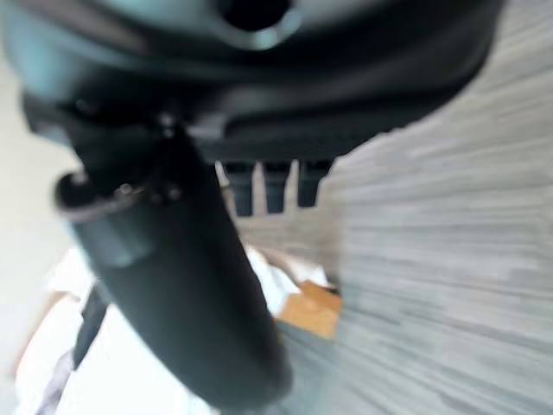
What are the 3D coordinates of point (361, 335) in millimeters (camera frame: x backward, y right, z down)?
(-843, 278, 386)

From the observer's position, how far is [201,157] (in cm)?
6.8

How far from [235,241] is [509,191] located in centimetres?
89.1

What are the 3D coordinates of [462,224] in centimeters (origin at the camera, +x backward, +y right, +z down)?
(-75.1, 53.8, 2.5)

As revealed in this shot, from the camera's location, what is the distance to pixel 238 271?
0.072 meters

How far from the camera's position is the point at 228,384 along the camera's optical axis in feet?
0.248

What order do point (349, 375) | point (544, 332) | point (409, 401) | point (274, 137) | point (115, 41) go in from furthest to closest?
point (349, 375) → point (409, 401) → point (544, 332) → point (274, 137) → point (115, 41)

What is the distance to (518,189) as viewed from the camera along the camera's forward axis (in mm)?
675

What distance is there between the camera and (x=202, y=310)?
0.066 m

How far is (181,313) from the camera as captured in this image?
0.064 m

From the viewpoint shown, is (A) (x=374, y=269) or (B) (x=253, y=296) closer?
(B) (x=253, y=296)

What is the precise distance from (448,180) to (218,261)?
969mm

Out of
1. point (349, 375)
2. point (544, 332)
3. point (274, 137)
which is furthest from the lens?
point (349, 375)

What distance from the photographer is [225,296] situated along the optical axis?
68 millimetres

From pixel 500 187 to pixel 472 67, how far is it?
87.9 centimetres

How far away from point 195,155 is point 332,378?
98.9 centimetres

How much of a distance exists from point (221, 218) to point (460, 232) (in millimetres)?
871

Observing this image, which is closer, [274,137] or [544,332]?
[274,137]

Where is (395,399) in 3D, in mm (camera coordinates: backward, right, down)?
(-692, 318, 488)

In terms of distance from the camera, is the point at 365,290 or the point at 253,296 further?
the point at 365,290

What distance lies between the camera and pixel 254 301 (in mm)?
76

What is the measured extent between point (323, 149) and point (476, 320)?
0.766 meters

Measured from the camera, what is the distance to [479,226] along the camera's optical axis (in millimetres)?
713
